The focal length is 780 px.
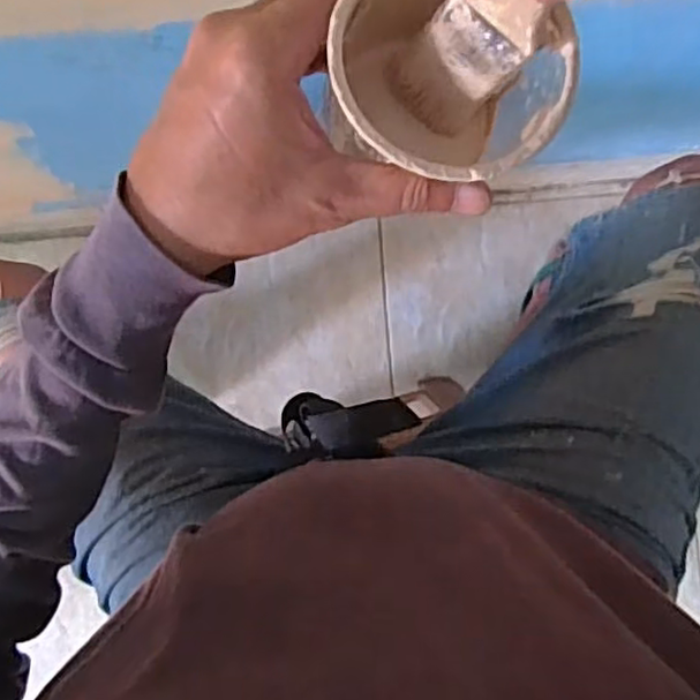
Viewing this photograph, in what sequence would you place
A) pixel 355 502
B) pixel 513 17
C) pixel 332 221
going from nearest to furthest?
1. pixel 513 17
2. pixel 332 221
3. pixel 355 502

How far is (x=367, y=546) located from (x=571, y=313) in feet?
1.073

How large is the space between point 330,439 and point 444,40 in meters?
0.306

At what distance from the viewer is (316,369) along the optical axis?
1.146 m

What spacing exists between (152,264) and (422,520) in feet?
0.615

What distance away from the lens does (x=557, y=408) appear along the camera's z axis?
0.610 metres

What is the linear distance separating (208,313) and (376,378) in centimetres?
26.5

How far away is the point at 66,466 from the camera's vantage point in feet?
1.092

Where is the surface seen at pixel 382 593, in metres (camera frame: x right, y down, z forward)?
(0.012, 0.100, 0.327)

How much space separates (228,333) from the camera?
3.739ft

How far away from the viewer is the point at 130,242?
285 millimetres

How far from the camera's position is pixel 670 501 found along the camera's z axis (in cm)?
58.3

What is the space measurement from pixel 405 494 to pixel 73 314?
20.2 centimetres

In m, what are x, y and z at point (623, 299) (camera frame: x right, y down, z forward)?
(0.207, -0.040, 0.621)

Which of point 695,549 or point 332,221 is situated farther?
point 695,549

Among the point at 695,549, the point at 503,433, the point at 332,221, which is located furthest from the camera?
the point at 695,549

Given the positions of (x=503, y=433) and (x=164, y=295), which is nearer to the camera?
(x=164, y=295)

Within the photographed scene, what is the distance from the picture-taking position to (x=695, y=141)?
1006 mm

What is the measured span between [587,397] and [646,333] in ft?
0.214

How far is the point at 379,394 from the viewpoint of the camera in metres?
1.142

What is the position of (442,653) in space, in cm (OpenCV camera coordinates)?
(3.2, 10.8, 28.7)

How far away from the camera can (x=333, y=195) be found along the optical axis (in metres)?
0.288

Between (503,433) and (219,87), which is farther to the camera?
(503,433)
